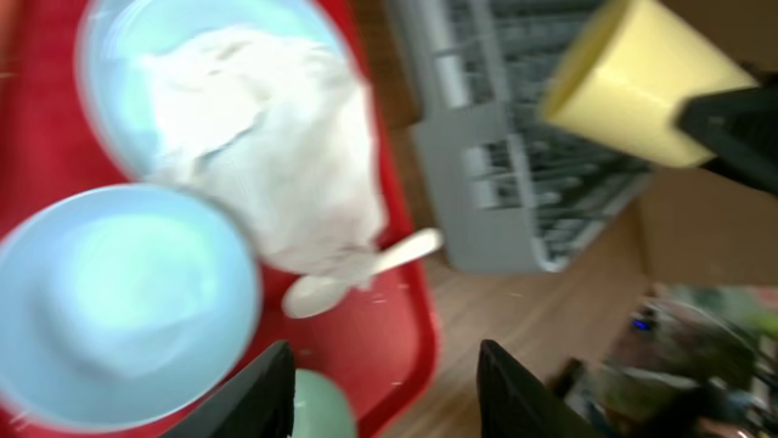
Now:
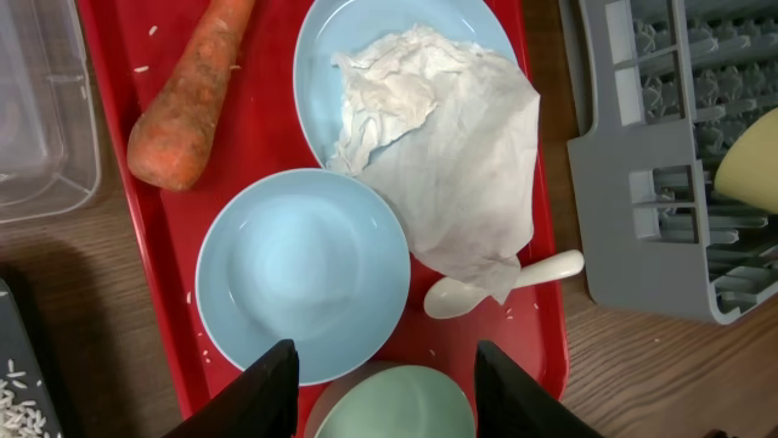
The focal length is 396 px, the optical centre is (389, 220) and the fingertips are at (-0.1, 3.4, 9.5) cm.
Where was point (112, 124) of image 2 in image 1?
out of view
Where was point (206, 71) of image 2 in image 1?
out of view
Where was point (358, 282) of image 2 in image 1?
[203, 299]
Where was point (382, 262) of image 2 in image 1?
[222, 274]
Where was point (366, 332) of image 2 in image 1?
[217, 349]
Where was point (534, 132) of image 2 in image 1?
[365, 122]
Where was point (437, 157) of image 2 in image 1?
[275, 157]
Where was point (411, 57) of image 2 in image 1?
[234, 57]
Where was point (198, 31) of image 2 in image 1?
out of view
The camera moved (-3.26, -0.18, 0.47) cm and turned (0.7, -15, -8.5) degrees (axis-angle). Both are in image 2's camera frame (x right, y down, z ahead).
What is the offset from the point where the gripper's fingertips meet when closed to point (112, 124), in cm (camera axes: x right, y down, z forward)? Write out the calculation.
Match in image 1: out of view, so can't triangulate
Depth by eye ≈ 20.3 cm
Right of the camera ≈ -14.4 cm
Down from the camera ≈ -5.0 cm
From the fingertips = (right, down, depth) - fingertips = (-14.4, -5.0, 20.3) - (-0.1, 3.4, 9.5) = (-14.3, -8.4, 10.8) cm
Between the fingers? no
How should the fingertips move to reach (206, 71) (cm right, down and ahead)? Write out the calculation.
Match in image 1: out of view, so can't triangulate
Depth by eye ≈ 21.0 cm
Right of the camera = (x - centre x) · depth / focal length = (206 - 389) · 21.0 / 396 = -9.7 cm
Down from the camera = (y - centre y) · depth / focal length = (71 - 220) · 21.0 / 396 = -7.9 cm
From the fingertips = (right, down, depth) - fingertips = (-9.7, -7.9, 21.0) - (-0.1, 3.4, 9.5) = (-9.6, -11.3, 11.5) cm
Between the fingers? no
